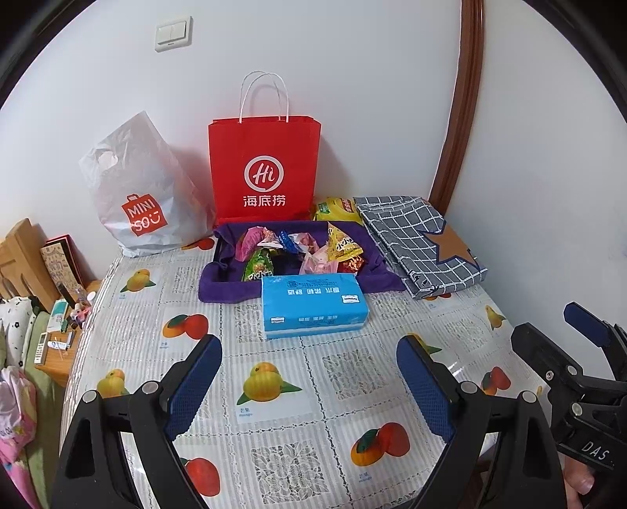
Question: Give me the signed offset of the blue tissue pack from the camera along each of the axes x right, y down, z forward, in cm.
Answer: (-0.1, 4.7, 34.5)

